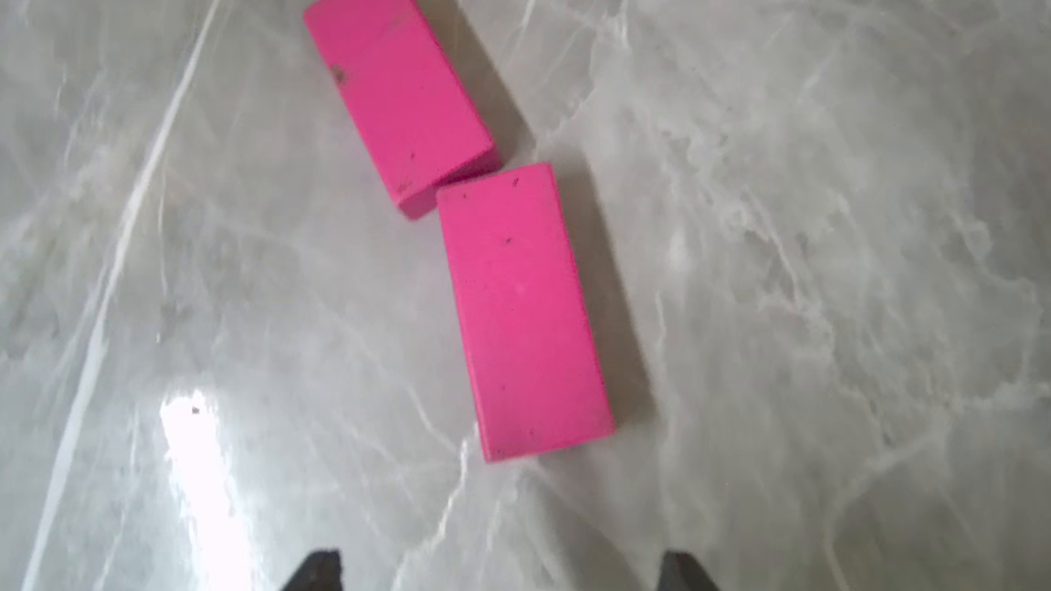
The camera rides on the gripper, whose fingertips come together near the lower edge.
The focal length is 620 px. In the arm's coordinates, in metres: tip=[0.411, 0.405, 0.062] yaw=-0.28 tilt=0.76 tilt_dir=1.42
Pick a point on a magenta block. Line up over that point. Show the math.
Magenta block: pixel (429, 143)
Spot straight below the gripper: (529, 537)
Gap right in the image ≈ -0.023 m
Gap up in the image ≈ 0.084 m
Image right, in the arm's axes = (cos(yaw), sin(yaw)) = (cos(-0.28), sin(-0.28)) = (0.961, -0.276)
Image up, in the arm's axes = (-sin(yaw), cos(yaw)) = (0.276, 0.961)
Move = gap right × image right + gap up × image up = -0.023 × (0.961, -0.276) + 0.084 × (0.276, 0.961) = (0.001, 0.087) m
Target = tip + move = (0.411, 0.405) + (0.001, 0.087) = (0.412, 0.492) m
Distance to move = √(0.001² + 0.087²) = 0.087 m
Lined up before the move (within 0.02 m)? 0.087 ≥ 0.02, so no
